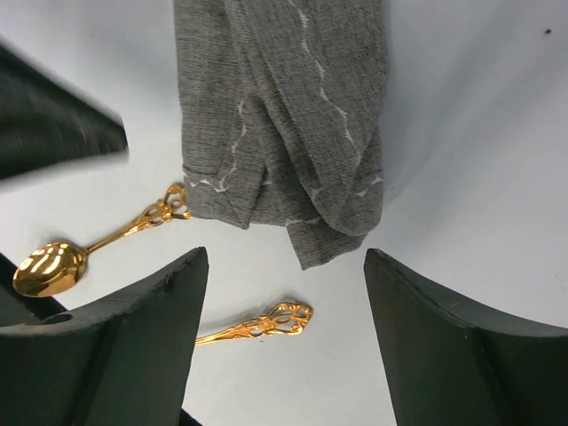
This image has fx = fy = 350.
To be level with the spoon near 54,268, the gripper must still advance 67 mm.
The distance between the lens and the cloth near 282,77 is 168 mm.
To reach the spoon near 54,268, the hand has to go left.
